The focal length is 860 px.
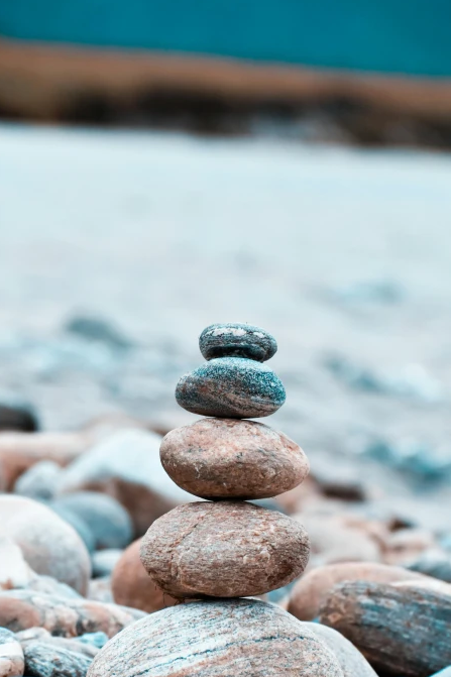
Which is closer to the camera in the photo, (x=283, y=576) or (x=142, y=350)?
(x=283, y=576)

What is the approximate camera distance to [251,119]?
2388cm

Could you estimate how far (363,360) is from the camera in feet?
42.8

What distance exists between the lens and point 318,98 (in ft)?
82.6

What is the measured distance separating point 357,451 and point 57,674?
7707 mm

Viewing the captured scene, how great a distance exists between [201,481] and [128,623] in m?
0.95

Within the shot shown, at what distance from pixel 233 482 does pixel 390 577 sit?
4.79 feet

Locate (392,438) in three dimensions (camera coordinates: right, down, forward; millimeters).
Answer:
(2056, 1226, 10607)

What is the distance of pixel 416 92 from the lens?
26.0 meters

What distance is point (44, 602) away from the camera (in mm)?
3373

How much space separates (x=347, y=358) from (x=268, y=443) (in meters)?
10.2

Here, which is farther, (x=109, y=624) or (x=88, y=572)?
(x=88, y=572)

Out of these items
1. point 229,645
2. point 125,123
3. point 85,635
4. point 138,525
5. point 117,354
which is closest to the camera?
point 229,645

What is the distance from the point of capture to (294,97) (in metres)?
25.0

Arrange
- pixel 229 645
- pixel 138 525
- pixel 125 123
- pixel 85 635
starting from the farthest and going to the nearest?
pixel 125 123 > pixel 138 525 > pixel 85 635 > pixel 229 645

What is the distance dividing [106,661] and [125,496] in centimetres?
323

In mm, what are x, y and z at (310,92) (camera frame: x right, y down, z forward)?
(2468, -7168, 25206)

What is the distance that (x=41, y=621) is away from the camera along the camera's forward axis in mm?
3299

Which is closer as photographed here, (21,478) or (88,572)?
(88,572)

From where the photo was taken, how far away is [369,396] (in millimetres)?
11984

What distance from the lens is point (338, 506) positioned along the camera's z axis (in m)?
8.07

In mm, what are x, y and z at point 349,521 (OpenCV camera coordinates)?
(957, 1409, 6664)

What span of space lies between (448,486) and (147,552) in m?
6.96
